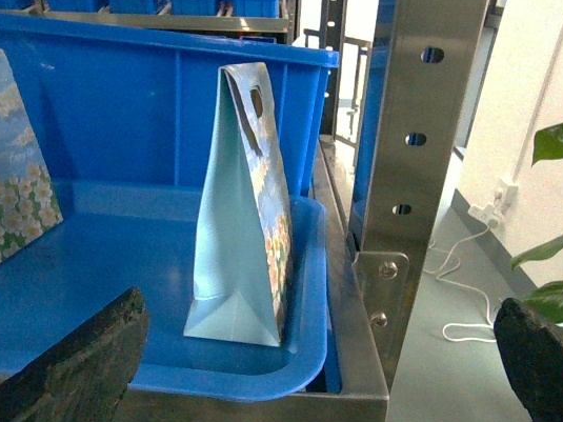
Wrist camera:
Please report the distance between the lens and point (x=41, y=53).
380 mm.
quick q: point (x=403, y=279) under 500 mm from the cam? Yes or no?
Yes
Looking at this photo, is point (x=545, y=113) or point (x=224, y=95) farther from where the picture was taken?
That's point (x=545, y=113).
